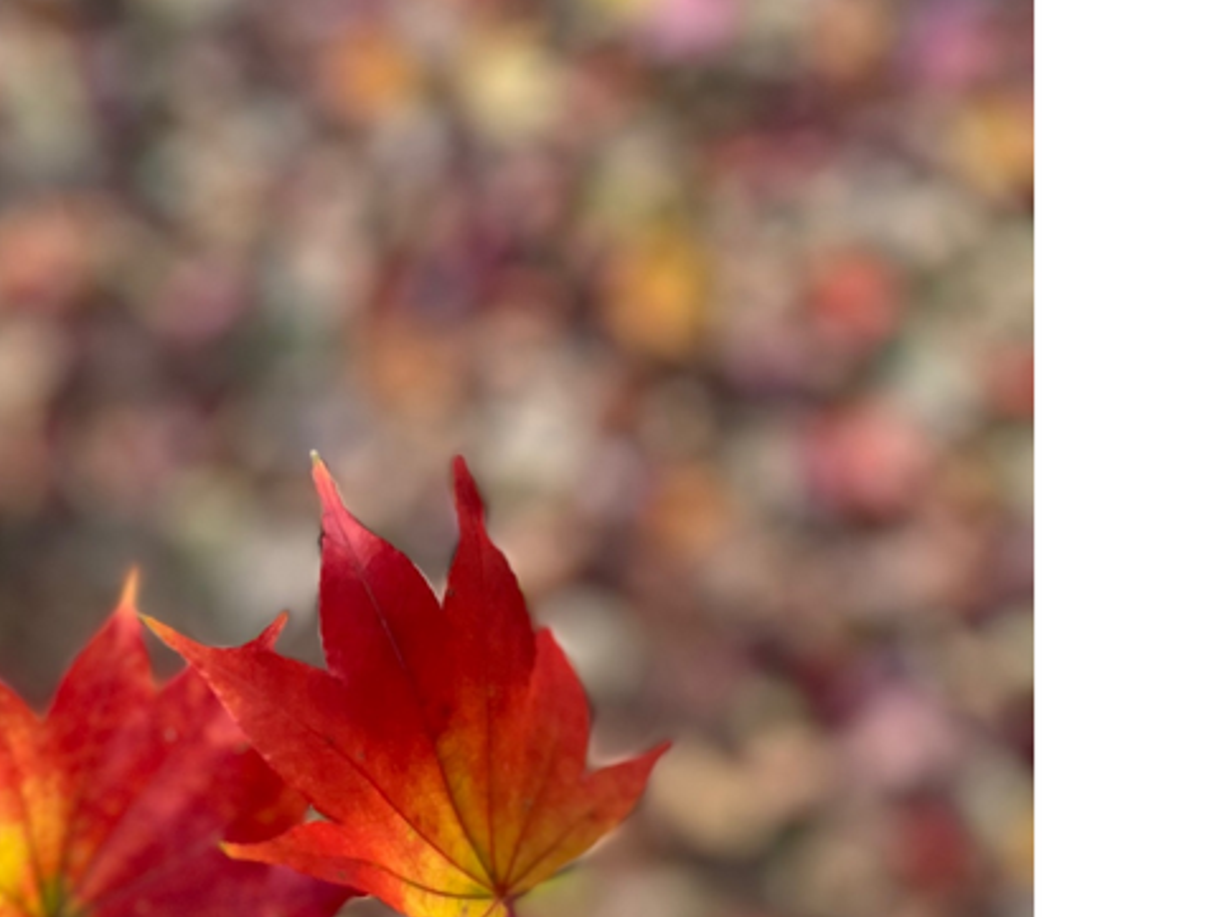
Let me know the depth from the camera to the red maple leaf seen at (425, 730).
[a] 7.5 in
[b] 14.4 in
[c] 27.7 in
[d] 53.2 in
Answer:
b
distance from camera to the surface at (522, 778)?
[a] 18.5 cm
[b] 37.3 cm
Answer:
b
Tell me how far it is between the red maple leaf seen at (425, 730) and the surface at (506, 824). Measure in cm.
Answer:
2.1 cm
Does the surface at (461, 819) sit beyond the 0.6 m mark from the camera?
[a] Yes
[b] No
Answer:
b
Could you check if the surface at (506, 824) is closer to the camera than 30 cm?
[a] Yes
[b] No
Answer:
b
